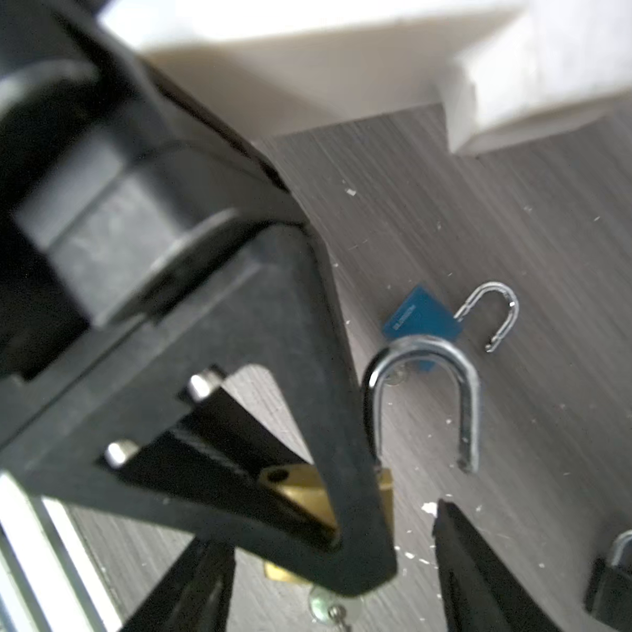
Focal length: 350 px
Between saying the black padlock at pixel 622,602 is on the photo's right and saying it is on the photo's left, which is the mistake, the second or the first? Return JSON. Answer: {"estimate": "the second"}
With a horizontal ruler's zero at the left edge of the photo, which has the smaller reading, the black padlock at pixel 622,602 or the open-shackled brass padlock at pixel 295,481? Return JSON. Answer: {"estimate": "the open-shackled brass padlock"}
